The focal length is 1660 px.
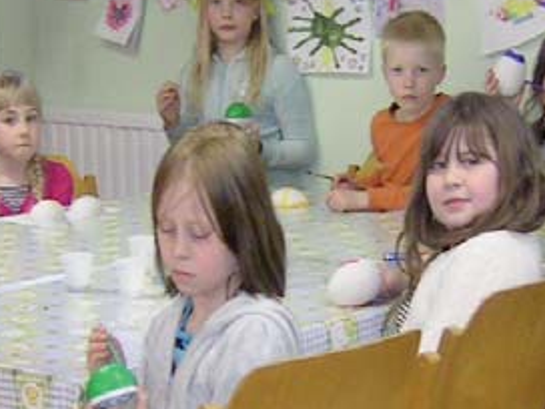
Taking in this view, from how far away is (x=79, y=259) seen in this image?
248cm

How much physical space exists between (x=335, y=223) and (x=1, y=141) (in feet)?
2.54

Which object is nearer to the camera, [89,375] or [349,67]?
[89,375]

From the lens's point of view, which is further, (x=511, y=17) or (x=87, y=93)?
(x=87, y=93)

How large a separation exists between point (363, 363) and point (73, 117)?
282 cm

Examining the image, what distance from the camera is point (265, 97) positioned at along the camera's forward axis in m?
3.81

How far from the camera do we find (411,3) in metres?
3.72

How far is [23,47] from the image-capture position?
4565mm

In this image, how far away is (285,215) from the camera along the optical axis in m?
3.26

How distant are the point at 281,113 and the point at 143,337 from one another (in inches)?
68.3

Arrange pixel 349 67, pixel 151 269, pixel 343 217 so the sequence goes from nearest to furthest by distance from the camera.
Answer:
pixel 151 269 → pixel 343 217 → pixel 349 67

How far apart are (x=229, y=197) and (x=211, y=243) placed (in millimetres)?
59

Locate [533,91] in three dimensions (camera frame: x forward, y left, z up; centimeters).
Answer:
(337, -53, 23)

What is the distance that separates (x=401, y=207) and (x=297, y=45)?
2.44 feet

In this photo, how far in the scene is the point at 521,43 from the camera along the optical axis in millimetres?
3549

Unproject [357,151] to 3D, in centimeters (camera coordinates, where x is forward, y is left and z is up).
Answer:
(388, -20, 12)

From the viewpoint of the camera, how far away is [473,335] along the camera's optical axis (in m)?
2.02

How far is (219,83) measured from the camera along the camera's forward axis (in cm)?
386

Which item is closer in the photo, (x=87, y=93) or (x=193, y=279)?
(x=193, y=279)

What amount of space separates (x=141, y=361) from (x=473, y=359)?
0.41 meters

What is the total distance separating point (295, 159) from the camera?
3.79m

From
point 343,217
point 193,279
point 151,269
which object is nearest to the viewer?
point 193,279

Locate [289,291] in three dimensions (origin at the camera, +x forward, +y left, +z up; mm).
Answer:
(2467, -25, -129)
